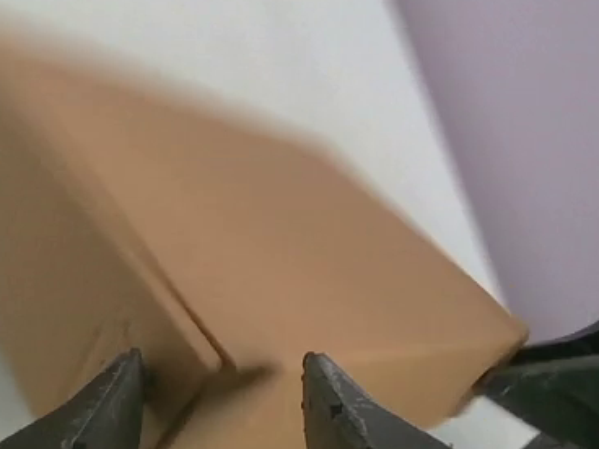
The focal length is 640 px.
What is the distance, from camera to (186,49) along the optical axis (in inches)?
16.88

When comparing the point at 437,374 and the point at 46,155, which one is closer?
the point at 46,155

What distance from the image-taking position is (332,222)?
0.960 ft

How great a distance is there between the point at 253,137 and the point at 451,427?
337 mm

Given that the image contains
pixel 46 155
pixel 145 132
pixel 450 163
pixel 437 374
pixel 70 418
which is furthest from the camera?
pixel 450 163

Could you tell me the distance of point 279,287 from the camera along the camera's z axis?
0.657 ft

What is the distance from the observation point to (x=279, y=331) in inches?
6.96

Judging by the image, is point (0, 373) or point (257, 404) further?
point (0, 373)

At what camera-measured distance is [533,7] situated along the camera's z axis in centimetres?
81.8

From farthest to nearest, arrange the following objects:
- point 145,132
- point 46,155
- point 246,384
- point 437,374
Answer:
point 437,374 > point 145,132 > point 46,155 > point 246,384

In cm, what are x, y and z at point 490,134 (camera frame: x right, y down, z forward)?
(23.7, -11.1, 84.5)

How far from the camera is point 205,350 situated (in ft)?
0.485

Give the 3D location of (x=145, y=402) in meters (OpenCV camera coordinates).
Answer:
(-0.038, 0.044, 0.152)

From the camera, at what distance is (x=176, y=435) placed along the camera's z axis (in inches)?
5.90

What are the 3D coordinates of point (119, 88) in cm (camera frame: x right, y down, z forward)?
(-7.3, -5.4, 25.6)

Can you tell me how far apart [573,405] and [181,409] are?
0.809 feet

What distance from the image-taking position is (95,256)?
16.5cm

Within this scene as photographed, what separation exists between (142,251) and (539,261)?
2.391 ft

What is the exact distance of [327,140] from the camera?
0.539m

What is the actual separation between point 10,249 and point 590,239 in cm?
73.1

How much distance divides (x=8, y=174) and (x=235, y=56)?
309 millimetres

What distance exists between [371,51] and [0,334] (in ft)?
1.844
